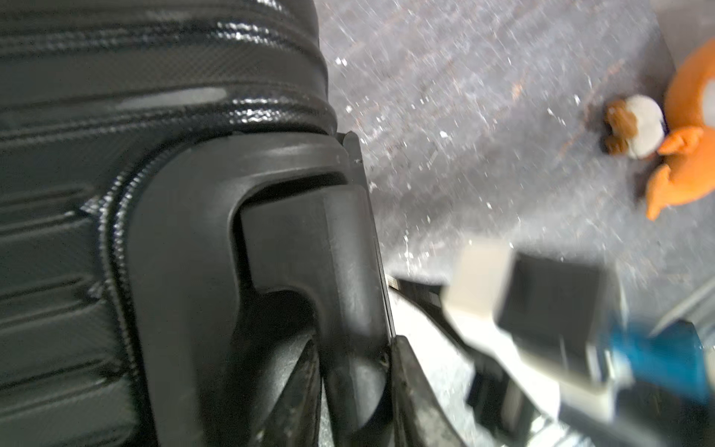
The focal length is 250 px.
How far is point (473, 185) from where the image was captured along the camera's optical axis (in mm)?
322

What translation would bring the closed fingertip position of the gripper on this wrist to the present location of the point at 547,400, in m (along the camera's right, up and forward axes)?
(0.092, -0.033, 0.026)

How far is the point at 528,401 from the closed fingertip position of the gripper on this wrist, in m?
0.102

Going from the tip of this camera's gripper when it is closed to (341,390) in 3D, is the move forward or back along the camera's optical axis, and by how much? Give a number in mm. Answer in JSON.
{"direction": "back", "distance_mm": 27}

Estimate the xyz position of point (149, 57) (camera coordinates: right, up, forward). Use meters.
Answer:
(-0.050, 0.036, 0.060)

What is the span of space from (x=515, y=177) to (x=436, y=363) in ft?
0.811

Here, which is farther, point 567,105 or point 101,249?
point 567,105

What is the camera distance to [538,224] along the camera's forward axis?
33.7cm

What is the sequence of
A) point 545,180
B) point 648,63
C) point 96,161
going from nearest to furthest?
point 96,161 < point 545,180 < point 648,63

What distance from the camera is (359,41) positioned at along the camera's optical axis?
298mm

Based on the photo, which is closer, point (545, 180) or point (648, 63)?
point (545, 180)

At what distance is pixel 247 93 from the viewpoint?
66mm

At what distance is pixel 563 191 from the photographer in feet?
1.126

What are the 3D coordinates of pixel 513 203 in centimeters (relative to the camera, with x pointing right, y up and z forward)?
(20.8, 1.6, 33.1)

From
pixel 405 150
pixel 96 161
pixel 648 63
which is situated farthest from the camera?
pixel 648 63

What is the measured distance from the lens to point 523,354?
8.6 centimetres

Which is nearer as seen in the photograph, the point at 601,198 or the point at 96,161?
the point at 96,161

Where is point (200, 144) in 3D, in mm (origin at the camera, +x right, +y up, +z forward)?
(-39, 17, 63)

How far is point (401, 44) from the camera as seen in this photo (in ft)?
1.006

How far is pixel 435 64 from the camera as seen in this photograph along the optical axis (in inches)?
12.34

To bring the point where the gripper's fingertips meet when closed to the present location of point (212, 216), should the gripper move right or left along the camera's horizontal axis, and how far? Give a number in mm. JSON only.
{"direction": "left", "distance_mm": 37}

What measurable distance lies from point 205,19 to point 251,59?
0.012m

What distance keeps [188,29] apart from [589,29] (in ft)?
1.674

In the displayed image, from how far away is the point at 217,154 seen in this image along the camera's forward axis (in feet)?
0.208

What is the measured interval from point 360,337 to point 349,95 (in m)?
0.280

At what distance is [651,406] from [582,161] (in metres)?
0.338

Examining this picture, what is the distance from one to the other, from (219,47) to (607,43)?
1.722 ft
